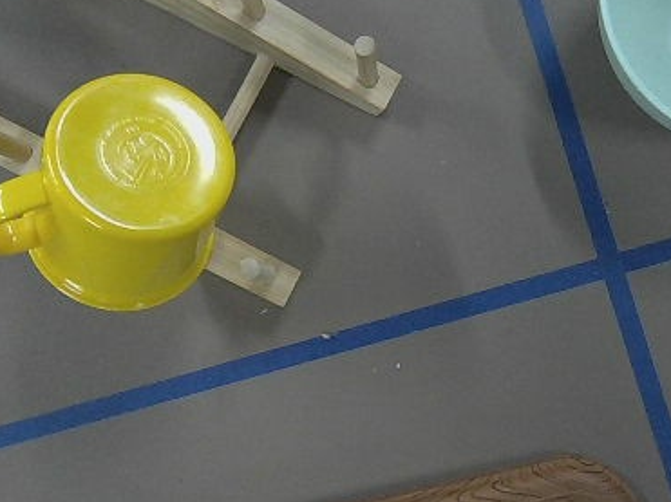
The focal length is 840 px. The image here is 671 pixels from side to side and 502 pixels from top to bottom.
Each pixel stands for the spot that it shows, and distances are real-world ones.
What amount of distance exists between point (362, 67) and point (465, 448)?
0.177 metres

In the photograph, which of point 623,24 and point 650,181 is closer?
point 623,24

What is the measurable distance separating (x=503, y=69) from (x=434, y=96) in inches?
1.38

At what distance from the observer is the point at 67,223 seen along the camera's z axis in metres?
0.291

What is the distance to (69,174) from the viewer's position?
0.285m

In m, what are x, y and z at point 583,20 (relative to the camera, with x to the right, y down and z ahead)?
(0.118, -0.110, 0.395)

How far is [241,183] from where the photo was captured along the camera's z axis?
1.318 feet

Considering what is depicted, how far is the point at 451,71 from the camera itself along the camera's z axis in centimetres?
39.9

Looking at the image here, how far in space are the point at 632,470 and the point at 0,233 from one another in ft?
0.930

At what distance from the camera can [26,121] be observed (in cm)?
41.0

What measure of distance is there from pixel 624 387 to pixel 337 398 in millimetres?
132

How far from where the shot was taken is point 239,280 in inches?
14.74

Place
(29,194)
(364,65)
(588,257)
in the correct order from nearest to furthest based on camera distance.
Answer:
(29,194)
(364,65)
(588,257)

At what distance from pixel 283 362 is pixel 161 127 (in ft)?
0.452

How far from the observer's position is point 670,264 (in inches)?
15.03

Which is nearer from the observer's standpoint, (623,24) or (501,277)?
(623,24)

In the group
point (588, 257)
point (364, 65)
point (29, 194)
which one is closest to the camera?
point (29, 194)

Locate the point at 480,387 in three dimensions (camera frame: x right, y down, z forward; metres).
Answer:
(0.067, 0.063, 0.384)

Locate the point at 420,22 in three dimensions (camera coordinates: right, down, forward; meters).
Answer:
(0.041, -0.110, 0.402)

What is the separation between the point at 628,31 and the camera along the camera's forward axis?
1.195 ft

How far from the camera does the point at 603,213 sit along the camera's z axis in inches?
15.22

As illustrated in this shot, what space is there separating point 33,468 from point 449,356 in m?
0.200

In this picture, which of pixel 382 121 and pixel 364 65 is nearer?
pixel 364 65
